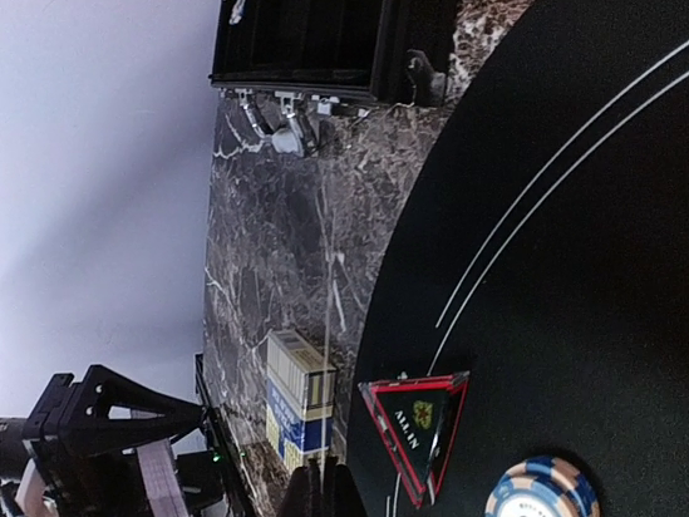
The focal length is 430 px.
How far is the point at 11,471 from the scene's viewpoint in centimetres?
18.3

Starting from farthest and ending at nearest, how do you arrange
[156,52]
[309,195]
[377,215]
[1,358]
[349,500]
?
[1,358], [156,52], [309,195], [377,215], [349,500]

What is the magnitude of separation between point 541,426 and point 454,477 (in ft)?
0.173

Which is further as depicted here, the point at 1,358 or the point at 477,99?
the point at 1,358

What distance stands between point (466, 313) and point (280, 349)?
151 millimetres

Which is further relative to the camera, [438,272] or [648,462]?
[438,272]

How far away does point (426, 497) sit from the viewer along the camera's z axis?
0.167 meters

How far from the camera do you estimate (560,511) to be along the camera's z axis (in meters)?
0.102

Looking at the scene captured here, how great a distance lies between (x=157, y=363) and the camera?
2.097ft

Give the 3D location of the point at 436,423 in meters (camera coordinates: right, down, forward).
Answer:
(0.037, 0.065, 0.159)

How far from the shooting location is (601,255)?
0.105 m

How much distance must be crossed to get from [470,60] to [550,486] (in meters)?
0.149

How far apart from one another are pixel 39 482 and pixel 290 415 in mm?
164

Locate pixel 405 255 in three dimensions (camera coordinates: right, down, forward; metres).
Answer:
(0.027, -0.001, 0.184)

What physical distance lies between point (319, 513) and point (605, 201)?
105mm

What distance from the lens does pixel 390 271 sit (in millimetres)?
194

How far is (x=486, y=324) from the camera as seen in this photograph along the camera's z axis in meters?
0.145

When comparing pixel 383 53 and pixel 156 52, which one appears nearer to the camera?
pixel 383 53

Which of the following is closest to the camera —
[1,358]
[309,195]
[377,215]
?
[377,215]

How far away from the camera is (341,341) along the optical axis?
24.2 centimetres

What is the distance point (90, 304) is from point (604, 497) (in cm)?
64.0

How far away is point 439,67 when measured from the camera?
0.154 meters

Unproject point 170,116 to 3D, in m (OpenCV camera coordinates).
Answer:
(-0.226, -0.187, 0.509)
